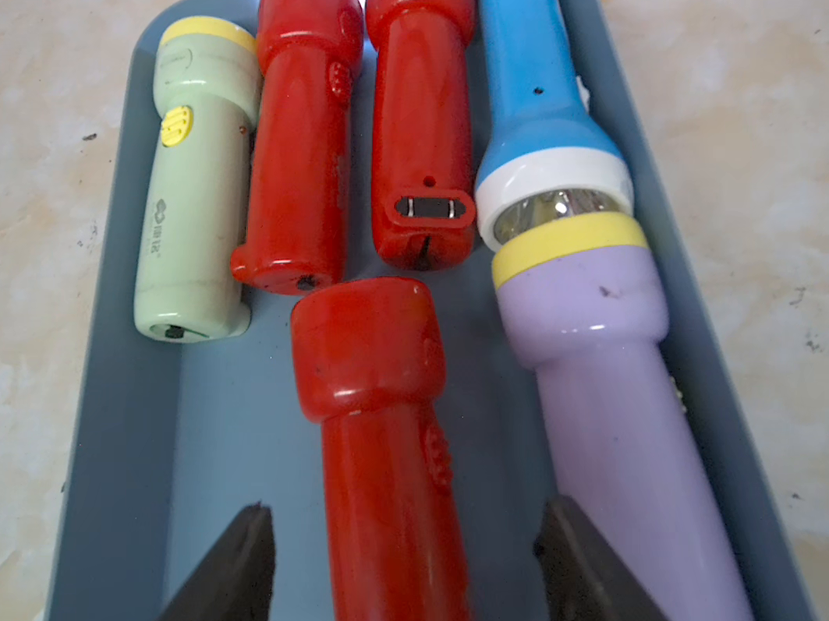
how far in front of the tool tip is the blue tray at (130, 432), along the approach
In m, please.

0.071 m

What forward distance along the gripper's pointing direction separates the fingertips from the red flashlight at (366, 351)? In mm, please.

57 mm

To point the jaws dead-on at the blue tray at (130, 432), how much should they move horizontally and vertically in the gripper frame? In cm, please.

left: 9.7 cm and down: 5.0 cm

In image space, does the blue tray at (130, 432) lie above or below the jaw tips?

above

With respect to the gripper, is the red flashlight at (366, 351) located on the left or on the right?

left

